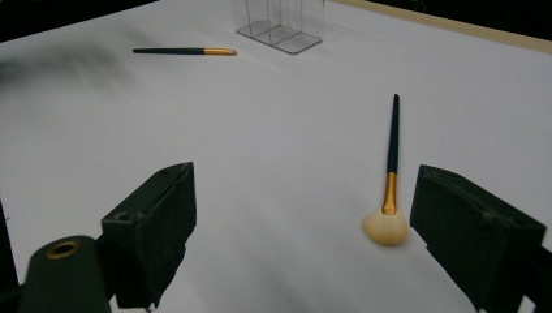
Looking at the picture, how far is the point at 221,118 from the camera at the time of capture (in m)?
0.276

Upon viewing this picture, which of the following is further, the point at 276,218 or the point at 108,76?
the point at 108,76

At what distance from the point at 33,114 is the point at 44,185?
13.0 centimetres

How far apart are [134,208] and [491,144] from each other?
0.842 ft

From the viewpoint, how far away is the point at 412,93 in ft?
0.914

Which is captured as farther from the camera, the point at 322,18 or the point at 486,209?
the point at 322,18

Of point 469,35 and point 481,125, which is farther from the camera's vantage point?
point 469,35

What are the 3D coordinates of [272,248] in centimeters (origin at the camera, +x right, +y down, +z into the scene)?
(-0.2, 5.7, 17.7)

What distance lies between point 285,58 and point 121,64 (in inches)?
8.75

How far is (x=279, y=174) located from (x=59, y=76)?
0.345 metres

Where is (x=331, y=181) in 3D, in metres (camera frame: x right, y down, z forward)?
(0.041, 0.019, 0.209)

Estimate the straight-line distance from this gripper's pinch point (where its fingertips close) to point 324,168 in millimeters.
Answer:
110

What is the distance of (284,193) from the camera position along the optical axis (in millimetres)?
205

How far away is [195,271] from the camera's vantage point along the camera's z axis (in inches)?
6.72

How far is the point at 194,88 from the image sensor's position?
0.322 meters

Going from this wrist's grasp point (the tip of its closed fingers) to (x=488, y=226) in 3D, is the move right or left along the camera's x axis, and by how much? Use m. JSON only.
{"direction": "right", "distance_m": 0.041}

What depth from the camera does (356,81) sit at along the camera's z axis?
301 millimetres

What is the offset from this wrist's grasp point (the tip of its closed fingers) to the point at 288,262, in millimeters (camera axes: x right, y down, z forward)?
(-1, 57, 57)

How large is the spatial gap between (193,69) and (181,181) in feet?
0.998

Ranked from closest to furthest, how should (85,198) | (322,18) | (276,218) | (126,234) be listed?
1. (126,234)
2. (276,218)
3. (85,198)
4. (322,18)

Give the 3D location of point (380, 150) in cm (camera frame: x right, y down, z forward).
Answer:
(8.4, -0.5, 22.7)

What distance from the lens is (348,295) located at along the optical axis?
15.3 centimetres

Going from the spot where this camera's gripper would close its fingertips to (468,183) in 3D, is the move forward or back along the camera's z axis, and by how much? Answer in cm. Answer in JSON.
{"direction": "back", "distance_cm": 3.2}

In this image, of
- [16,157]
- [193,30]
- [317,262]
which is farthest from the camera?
[193,30]

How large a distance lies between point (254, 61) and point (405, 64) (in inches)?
6.98

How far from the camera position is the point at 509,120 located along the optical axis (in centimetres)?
23.8

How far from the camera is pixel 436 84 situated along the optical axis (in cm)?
28.6
